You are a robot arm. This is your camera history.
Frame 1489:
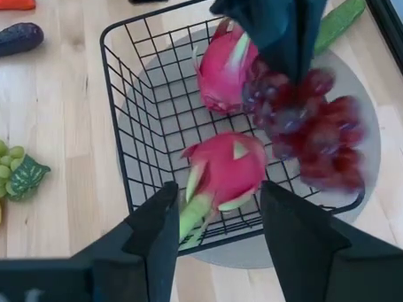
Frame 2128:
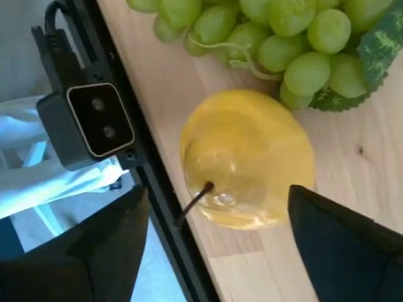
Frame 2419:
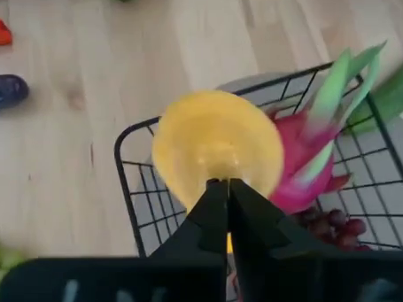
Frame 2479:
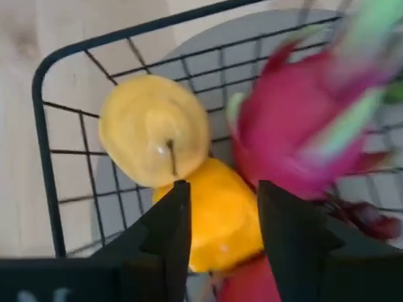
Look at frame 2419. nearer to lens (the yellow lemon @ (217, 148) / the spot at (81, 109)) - the yellow lemon @ (217, 148)
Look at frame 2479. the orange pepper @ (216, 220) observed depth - 18.9 cm
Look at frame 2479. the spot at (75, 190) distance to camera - 27.5 cm
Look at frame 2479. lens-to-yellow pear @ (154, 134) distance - 17.1 cm
